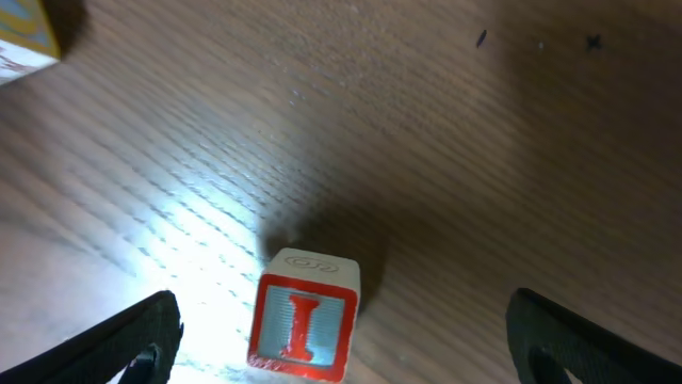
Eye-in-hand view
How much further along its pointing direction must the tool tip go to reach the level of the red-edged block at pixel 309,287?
8 millimeters.

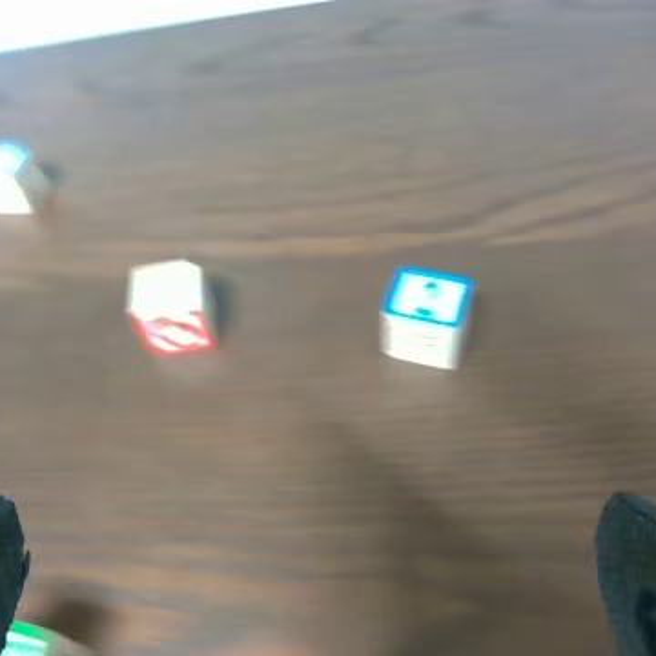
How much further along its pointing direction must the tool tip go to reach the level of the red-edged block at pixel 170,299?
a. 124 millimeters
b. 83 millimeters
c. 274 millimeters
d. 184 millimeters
d. 184 millimeters

